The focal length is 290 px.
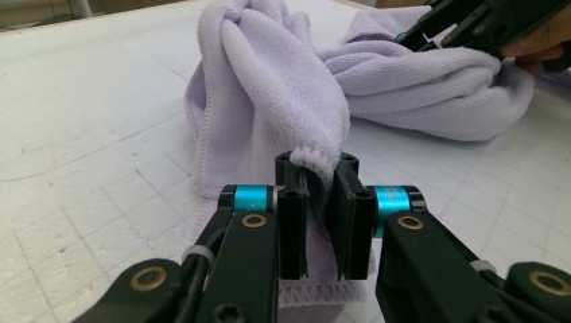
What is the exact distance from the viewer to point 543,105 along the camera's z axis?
0.269 meters

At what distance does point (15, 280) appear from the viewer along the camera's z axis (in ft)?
0.387

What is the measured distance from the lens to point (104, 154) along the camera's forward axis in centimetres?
17.5

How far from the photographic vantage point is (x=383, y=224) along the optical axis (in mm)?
80

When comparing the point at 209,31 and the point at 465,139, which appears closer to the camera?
the point at 209,31

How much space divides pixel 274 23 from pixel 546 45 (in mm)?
217

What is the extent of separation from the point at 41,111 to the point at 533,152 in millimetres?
353

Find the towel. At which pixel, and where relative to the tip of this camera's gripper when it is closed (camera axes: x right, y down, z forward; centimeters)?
(270, 86), offset (-1.6, -3.4, -0.6)

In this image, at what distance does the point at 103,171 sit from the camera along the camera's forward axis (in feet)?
0.540

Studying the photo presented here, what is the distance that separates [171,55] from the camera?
28.2 centimetres

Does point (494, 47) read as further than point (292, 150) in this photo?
Yes

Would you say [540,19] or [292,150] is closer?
[292,150]

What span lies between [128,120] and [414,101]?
0.195 meters

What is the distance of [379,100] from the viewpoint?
20.1cm

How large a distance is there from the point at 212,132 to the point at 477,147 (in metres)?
0.187

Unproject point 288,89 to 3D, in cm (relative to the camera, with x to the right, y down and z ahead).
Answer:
(0.2, -2.7, 11.3)

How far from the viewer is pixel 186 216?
14.6 cm

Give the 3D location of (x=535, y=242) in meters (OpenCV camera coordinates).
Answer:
(0.130, 0.043, 0.150)
